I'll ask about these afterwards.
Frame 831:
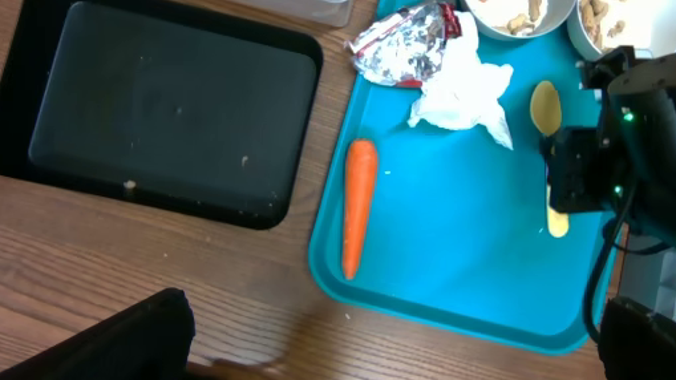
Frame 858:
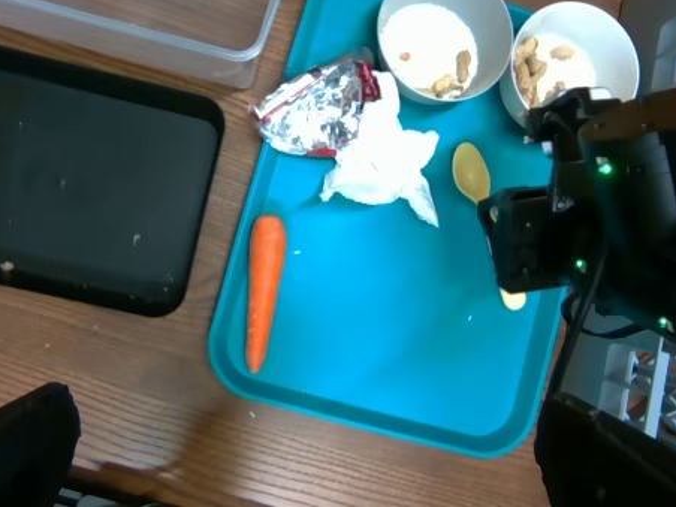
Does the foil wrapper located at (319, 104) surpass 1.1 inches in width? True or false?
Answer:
true
